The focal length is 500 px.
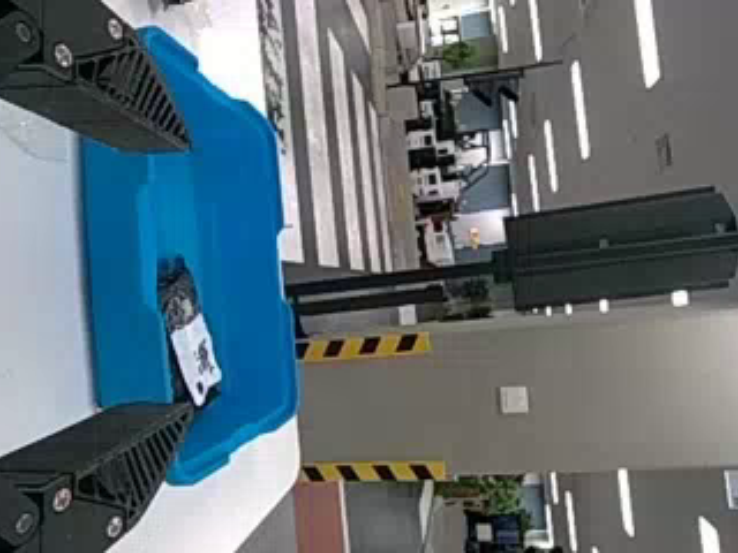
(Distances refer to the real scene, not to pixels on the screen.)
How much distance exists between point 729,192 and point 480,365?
2.185 metres

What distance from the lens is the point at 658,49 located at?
4.119m

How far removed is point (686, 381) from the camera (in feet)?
7.339

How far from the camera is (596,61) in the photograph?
221.34 inches

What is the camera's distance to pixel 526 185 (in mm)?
7932

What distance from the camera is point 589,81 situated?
5.936 m

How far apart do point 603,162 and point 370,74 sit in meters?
3.050

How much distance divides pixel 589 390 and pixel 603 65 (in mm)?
4467

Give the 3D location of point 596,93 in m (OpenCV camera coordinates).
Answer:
(2.612, -2.115, 5.737)

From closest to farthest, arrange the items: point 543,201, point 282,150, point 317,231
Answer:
point 282,150 → point 317,231 → point 543,201

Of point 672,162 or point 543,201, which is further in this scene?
point 543,201

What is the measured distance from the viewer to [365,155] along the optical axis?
18.236ft

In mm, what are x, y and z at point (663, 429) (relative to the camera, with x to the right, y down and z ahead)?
(1325, 693, 2251)

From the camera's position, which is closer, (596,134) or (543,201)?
(596,134)

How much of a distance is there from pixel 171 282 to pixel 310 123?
132.51 inches

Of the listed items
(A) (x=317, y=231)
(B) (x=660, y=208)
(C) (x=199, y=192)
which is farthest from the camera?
(A) (x=317, y=231)

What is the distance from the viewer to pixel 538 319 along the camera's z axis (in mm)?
2502

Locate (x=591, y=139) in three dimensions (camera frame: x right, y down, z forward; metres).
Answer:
(2.726, -1.687, 6.122)

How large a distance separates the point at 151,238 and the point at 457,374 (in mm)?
2240

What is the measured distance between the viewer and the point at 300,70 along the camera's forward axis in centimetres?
349.4

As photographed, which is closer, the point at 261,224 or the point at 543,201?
the point at 261,224

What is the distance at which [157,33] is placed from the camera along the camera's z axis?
0.352m

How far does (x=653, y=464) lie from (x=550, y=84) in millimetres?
6201
